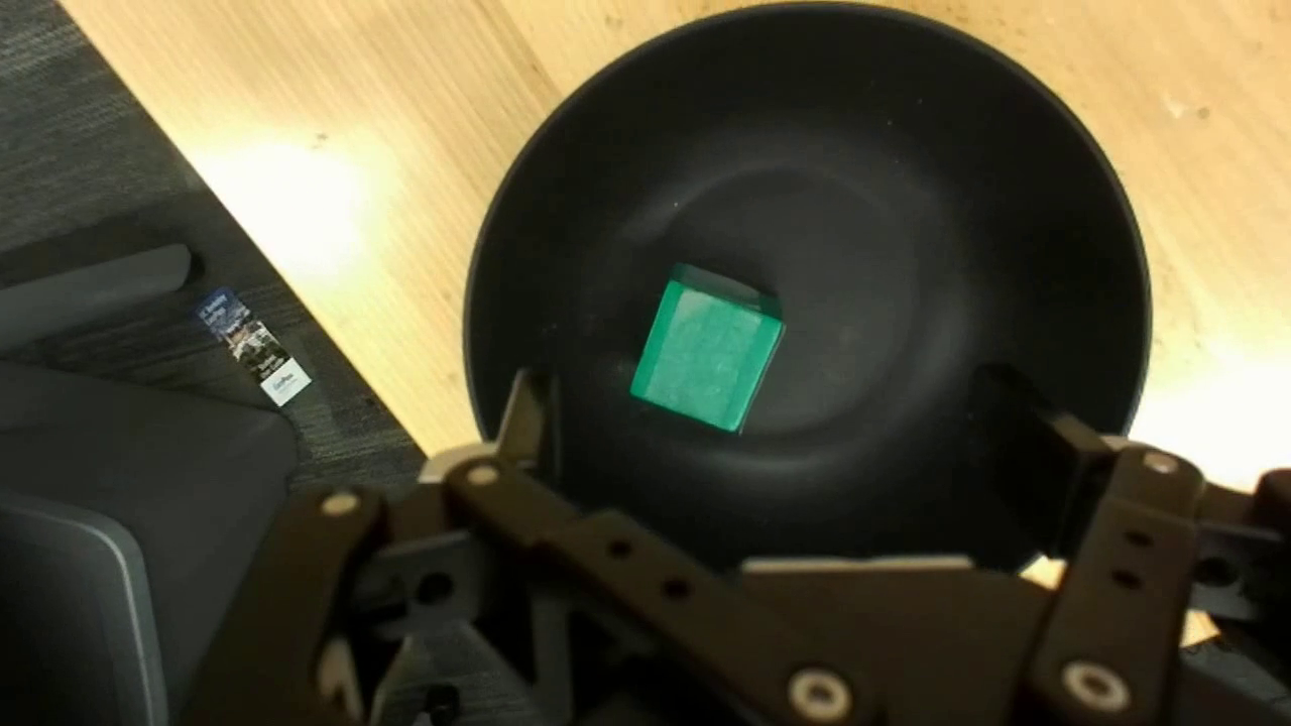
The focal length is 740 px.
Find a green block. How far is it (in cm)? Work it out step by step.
Pixel: (714, 334)
Edge pixels: (685, 414), (734, 281)
Apparent size = sqrt((734 - 685)^2 + (414 - 281)^2) = 142 px
Actual size: about 4.6 cm
Depth = focal length * actual size / apparent size = 740 * 4.6 / 142 = 24.0 cm
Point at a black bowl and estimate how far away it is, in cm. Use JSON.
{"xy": [813, 149], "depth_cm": 23.4}
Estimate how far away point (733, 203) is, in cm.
24.4
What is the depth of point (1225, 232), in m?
0.225
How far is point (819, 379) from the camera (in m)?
0.253
